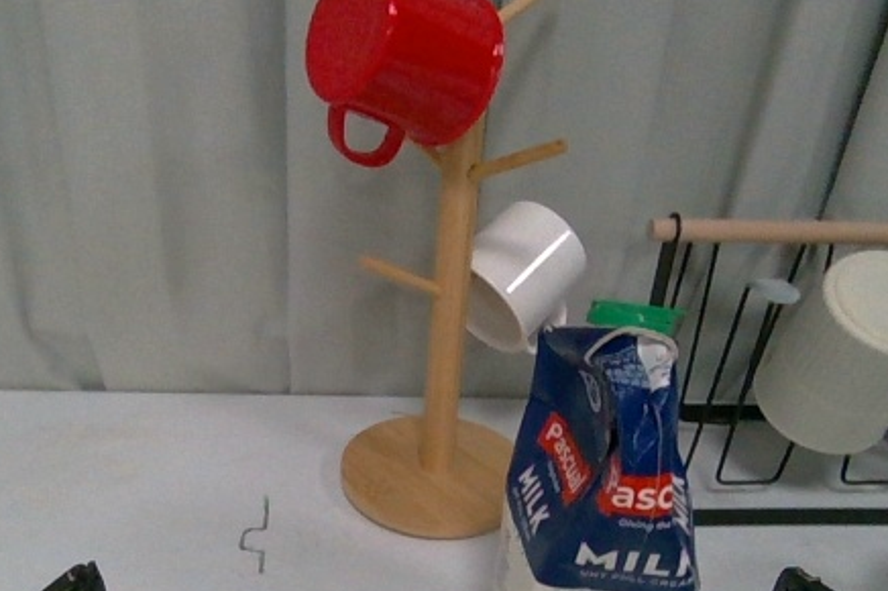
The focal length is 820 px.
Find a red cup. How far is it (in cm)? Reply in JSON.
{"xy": [404, 51], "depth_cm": 35.2}
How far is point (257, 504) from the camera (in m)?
0.518
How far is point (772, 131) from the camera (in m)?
0.502
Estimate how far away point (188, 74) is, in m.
0.482
